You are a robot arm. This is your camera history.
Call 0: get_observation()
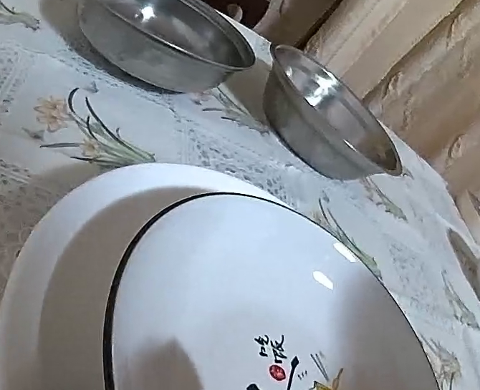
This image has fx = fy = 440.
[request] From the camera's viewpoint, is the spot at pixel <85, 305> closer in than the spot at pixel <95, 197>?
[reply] yes
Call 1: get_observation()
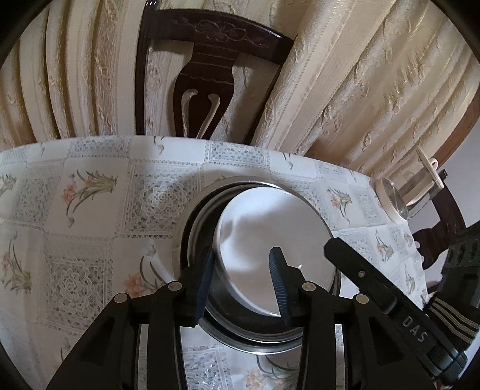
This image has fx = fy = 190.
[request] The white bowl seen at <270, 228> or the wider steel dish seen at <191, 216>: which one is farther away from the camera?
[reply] the white bowl
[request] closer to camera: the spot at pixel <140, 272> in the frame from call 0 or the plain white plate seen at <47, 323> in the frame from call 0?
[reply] the plain white plate seen at <47, 323> in the frame from call 0
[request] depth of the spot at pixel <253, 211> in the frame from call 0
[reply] about 18.8 centimeters
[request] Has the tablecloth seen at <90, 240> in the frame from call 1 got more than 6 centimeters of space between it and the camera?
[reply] yes
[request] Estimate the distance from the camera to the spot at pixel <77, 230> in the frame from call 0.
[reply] about 14.3 centimeters
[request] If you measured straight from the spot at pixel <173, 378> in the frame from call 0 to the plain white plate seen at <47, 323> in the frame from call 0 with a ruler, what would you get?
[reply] about 4.7 centimeters
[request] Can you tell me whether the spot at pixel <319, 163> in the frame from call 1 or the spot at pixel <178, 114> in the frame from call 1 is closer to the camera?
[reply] the spot at pixel <319, 163> in the frame from call 1
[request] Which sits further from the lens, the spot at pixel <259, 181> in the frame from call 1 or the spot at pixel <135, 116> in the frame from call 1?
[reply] the spot at pixel <135, 116> in the frame from call 1
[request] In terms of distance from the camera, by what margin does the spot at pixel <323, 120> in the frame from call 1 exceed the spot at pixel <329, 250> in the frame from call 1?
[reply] about 37.0 centimeters
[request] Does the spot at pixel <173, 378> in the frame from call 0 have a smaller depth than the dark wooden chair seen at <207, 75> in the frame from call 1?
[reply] yes
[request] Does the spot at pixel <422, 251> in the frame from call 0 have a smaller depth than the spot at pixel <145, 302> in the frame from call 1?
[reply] no
